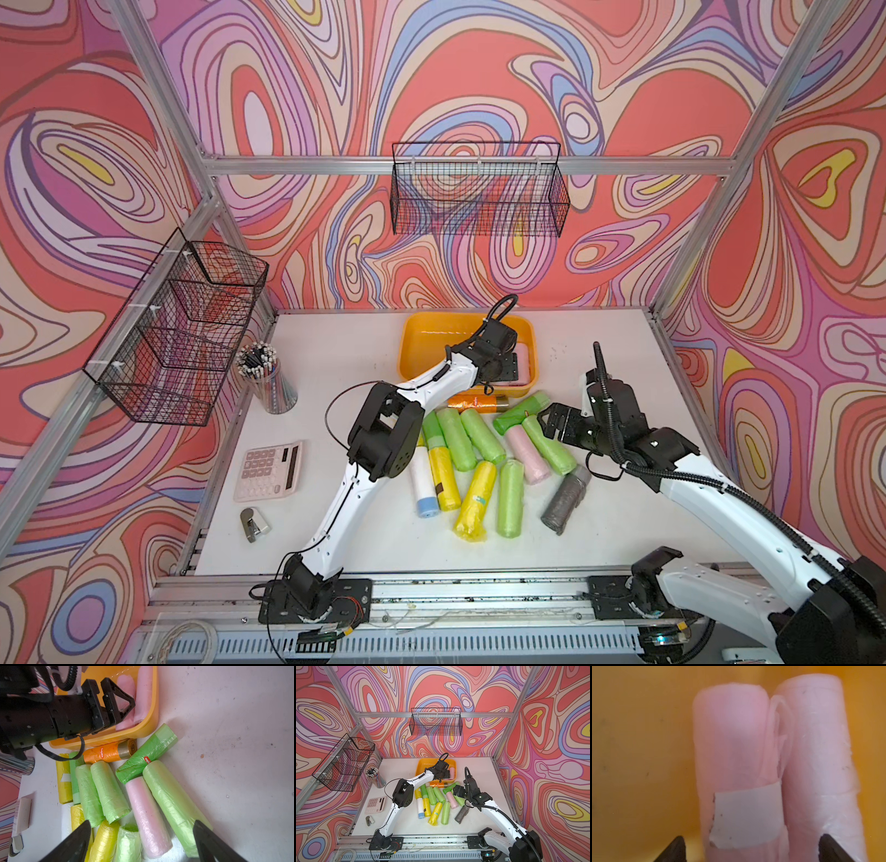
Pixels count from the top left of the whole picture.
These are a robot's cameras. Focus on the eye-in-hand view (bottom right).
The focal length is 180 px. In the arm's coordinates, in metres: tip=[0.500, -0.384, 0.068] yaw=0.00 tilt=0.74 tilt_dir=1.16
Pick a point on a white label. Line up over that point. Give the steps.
White label: at (748, 816)
Where the gripper would land: (751, 846)
Gap right in the picture: about -0.006 m
Gap up in the picture: about 0.016 m
Picture right, in the arm's axes = (cos(yaw), sin(yaw)) = (cos(0.00), sin(0.00)) = (1.000, 0.000)
Picture up, in the arm's axes = (-sin(yaw), cos(yaw)) = (0.000, 1.000)
Move = gap right * picture right + gap up * picture up = -0.006 * (1.000, 0.000) + 0.016 * (0.000, 1.000) = (-0.006, 0.016) m
Target = tip + move = (0.500, -0.384) + (-0.006, 0.016) = (0.494, -0.368) m
Distance to move = sqrt((-0.006)^2 + 0.016^2) = 0.017 m
Lined up before the move (within 0.02 m)? 0.017 < 0.02, so yes
